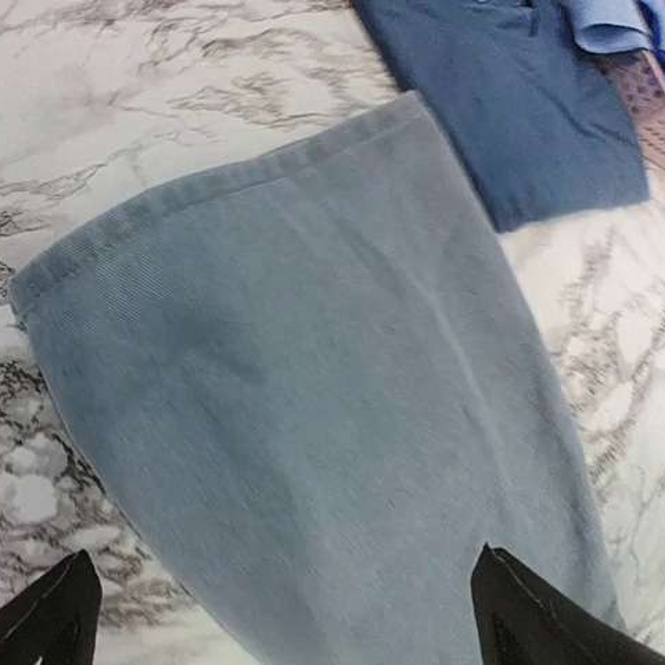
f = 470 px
Prompt: How far do you have to raise or lower the gripper, in its own frame, to point straight at the blue garment @ column 542, row 132 in centimetres? No need to be exact. Count down as positive.
Response: -11

Prompt: What left-right shift would put the TCP in line with the blue garment @ column 542, row 132 in centimetres? No need to be exact. Positive means right.
Response: 19

Prompt: Is the denim @ column 293, row 356 less than 7 cm away from the gripper tips or not? Reply YES or NO.
Response: NO

Prompt: how far is the blue garment @ column 542, row 132 in front of gripper along the direction its pointing
Measure in centimetres. No need to be exact.
Response: 26

